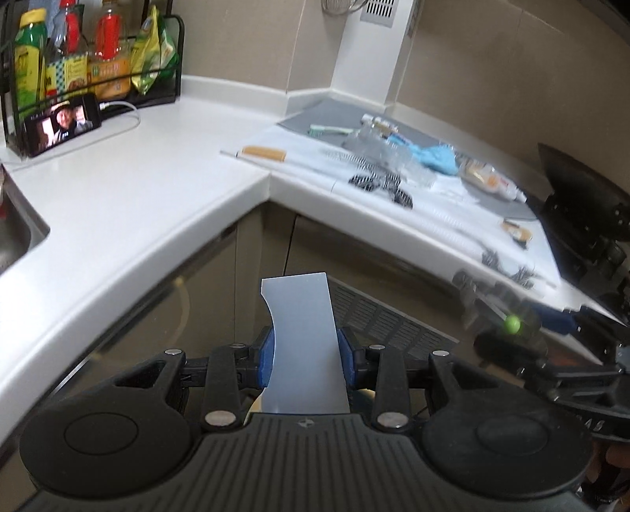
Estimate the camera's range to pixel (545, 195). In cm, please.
67.5 centimetres
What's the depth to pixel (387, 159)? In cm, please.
42.4 centimetres
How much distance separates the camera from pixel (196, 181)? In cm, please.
31.4 centimetres
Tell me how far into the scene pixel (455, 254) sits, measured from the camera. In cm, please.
30.8 centimetres
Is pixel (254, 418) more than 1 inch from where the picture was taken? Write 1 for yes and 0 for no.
1
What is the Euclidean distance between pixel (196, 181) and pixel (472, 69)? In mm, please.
792 millimetres
